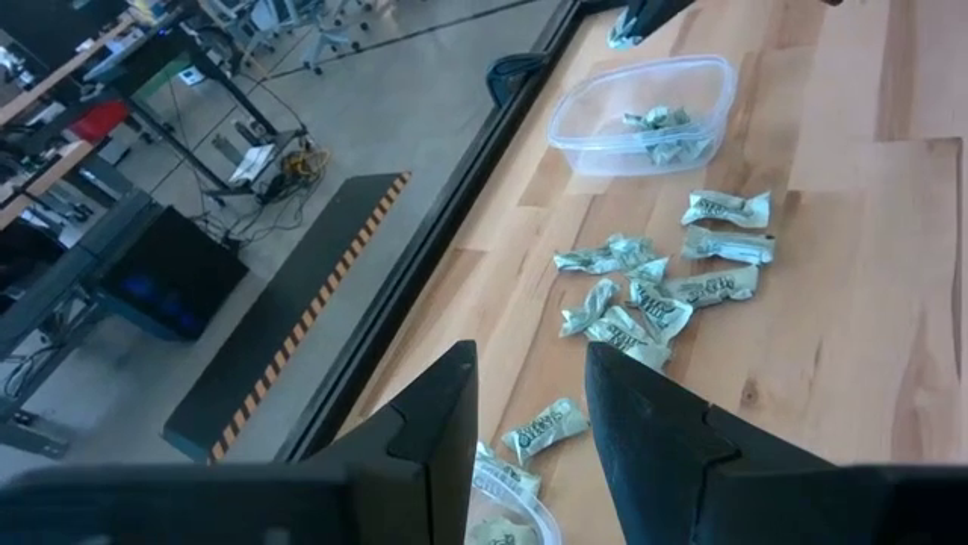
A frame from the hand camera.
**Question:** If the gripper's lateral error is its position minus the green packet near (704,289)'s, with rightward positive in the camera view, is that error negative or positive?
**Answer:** Negative

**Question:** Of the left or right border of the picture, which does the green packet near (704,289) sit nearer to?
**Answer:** Right

